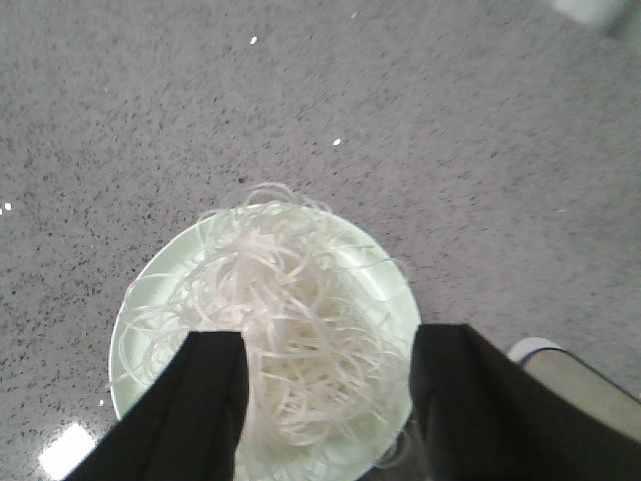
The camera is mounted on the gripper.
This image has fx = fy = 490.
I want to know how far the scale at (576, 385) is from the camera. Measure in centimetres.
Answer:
26.5 cm
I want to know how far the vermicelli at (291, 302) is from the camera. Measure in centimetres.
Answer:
25.0 cm
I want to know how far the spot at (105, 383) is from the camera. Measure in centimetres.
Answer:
29.0 cm
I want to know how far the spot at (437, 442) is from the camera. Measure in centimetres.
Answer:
8.6 cm
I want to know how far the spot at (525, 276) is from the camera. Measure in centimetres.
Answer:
33.7 cm
